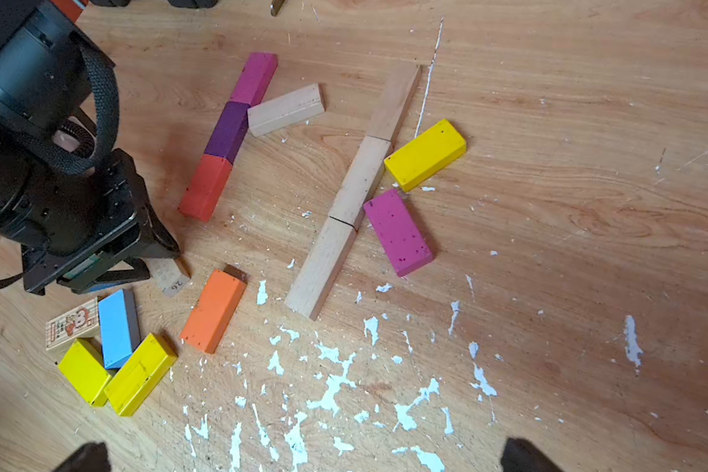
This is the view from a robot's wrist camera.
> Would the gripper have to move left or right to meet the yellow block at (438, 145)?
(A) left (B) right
B
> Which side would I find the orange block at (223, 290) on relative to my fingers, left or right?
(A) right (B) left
B
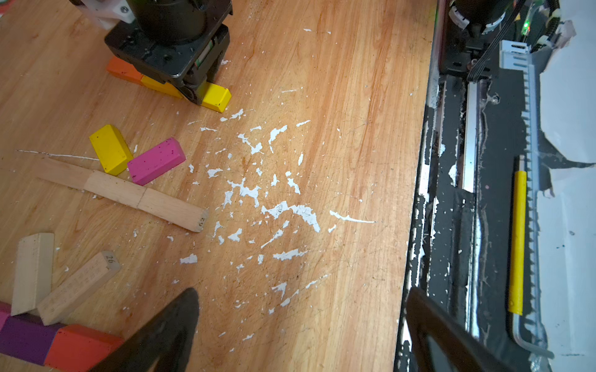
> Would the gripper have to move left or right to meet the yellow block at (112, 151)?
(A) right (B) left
B
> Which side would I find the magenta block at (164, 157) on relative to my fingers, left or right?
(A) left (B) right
A
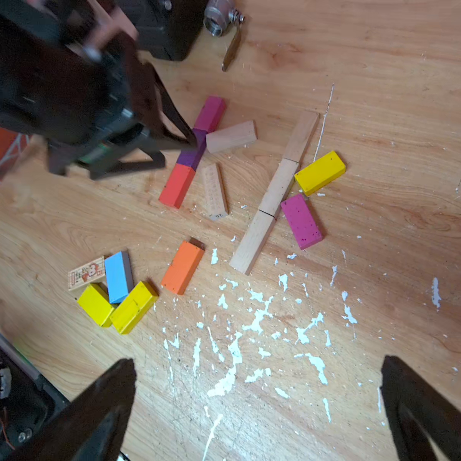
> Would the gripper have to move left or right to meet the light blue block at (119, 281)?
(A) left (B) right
A
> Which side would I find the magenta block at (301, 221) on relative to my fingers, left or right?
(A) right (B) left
A
